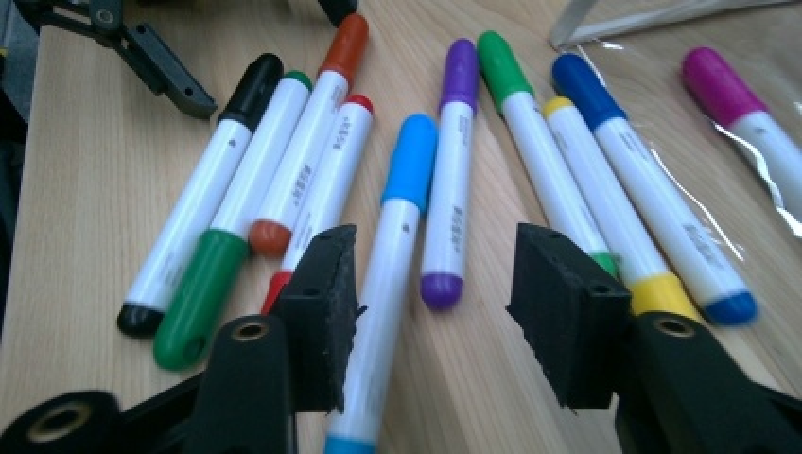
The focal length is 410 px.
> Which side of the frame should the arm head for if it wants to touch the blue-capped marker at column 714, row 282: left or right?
Right
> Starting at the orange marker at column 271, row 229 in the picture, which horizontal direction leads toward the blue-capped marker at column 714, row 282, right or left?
Right
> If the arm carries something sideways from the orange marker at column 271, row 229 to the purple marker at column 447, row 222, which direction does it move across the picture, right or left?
Right
